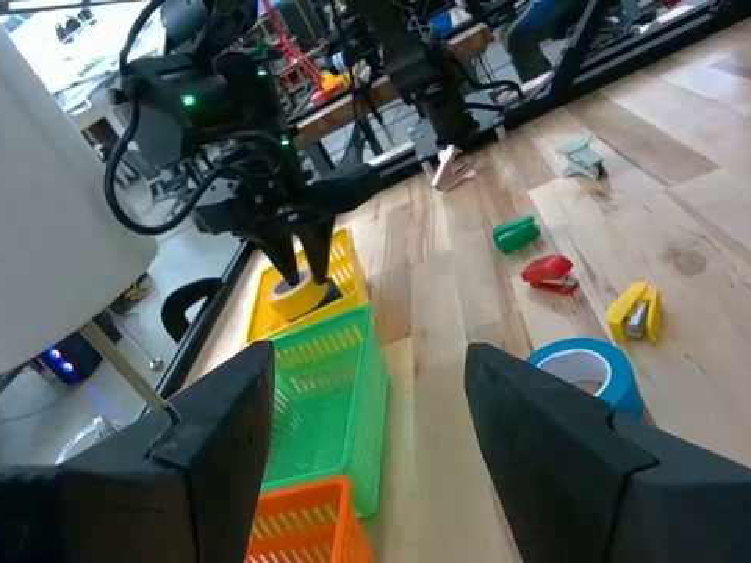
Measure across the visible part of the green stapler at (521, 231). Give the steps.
Real size ≈ 3.9 cm
Endpoints: (495, 242), (538, 226)
Size in pixels = √((538 - 495)² + (242 - 226)²) = 46 px
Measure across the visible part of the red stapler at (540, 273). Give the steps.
Real size ≈ 3.5 cm
Endpoints: (521, 273), (570, 273)
Size in pixels = 570 - 521 = 49 px
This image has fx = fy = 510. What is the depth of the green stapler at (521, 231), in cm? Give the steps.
Depth = focal length × real size / size in pixels = 510 × 3.9 / 46 = 43.2 cm
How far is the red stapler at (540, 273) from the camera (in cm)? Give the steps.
Depth = focal length × real size / size in pixels = 510 × 3.5 / 49 = 36.4 cm
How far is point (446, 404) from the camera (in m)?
0.342
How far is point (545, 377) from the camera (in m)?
0.086
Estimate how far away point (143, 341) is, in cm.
312.9
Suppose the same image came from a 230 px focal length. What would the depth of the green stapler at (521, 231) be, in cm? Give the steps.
Depth = focal length × real size / size in pixels = 230 × 3.9 / 46 = 19.5 cm
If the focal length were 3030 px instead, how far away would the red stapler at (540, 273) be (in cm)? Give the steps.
Depth = focal length × real size / size in pixels = 3030 × 3.5 / 49 = 216.4 cm
